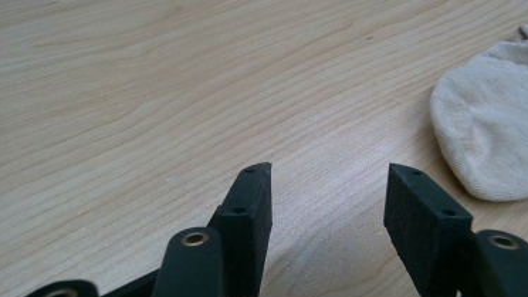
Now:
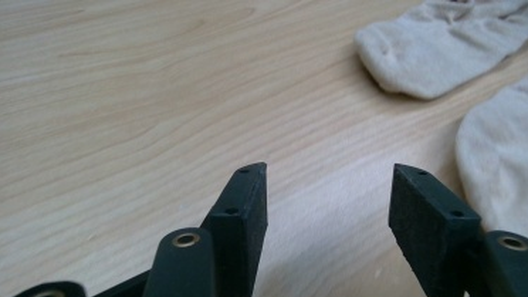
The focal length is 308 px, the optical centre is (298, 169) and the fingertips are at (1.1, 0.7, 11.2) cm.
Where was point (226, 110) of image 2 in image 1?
[207, 88]
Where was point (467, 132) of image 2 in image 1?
[440, 94]
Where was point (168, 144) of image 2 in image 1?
[151, 123]
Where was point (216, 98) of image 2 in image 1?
[197, 78]
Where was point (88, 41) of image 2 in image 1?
[64, 31]
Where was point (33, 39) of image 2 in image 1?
[6, 31]
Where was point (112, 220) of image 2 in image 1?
[100, 196]
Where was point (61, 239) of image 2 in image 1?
[50, 216]
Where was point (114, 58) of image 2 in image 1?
[92, 46]
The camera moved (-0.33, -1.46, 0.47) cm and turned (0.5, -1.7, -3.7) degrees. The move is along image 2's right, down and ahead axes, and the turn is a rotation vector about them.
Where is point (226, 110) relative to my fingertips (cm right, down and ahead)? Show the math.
In image 1: (207, 88)
Lens distortion: small
Corrected for the turn = (207, 88) rotated by (-0.5, 1.7, 3.7) degrees = (222, 86)
Parallax in y = 86 - 110 = -24 px
Pixels from centre = 86 - 169 = -83 px
Depth = (focal length · move down - pixels from centre · move ahead) / parallax = (308 · (-1.46) - (-83) · 0.47) / (-24) = (-449.68 - (-39.01)) / (-24) = -410.67 / (-24) = 17.1 cm
Right of the camera = (x - centre x) · depth / focal length = (226 - 298) · 17.1 / 308 = -4.0 cm
Down from the camera = (y - centre y) · depth / focal length = (110 - 169) · 17.1 / 308 = -3.3 cm
Offset = (right, down, depth) - fingertips = (-4.0, -3.3, 17.1) - (1.1, 0.7, 11.2) = (-5.1, -4.0, 5.9) cm
Would closing now pinch that exact spot? no
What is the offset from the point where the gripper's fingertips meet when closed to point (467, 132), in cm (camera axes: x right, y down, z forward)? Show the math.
In image 1: (440, 94)
Lens distortion: small
Corrected for the turn = (440, 94) rotated by (-0.5, 1.7, 3.7) degrees = (455, 105)
Parallax in y = 105 - 132 = -27 px
Pixels from centre = 105 - 169 = -64 px
Depth = (focal length · move down - pixels from centre · move ahead) / parallax = (308 · (-1.46) - (-64) · 0.47) / (-27) = (-449.68 - (-30.08)) / (-27) = -419.6 / (-27) = 15.5 cm
Right of the camera = (x - centre x) · depth / focal length = (467 - 298) · 15.5 / 308 = 8.5 cm
Down from the camera = (y - centre y) · depth / focal length = (132 - 169) · 15.5 / 308 = -1.9 cm
Offset = (right, down, depth) - fingertips = (8.5, -1.9, 15.5) - (1.1, 0.7, 11.2) = (7.4, -2.6, 4.3) cm
Would closing now pinch that exact spot? no
